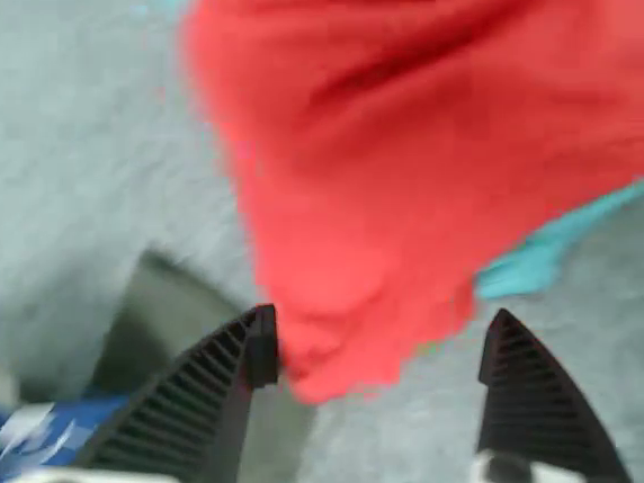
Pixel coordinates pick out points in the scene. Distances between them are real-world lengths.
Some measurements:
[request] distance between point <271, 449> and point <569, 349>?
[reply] Close to 13.7 cm.
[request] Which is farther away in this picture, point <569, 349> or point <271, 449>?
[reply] Point <271, 449> is deeper.
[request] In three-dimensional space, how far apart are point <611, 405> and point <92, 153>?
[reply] Estimated: 24.2 cm.
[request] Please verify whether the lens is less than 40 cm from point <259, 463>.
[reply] yes
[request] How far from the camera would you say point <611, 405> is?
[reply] The depth is 20.7 cm.
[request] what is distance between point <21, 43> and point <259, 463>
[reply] ~22.4 cm
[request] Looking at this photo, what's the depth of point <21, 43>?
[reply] Maybe 22.7 cm.
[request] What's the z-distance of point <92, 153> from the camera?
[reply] 23.0 cm or so.
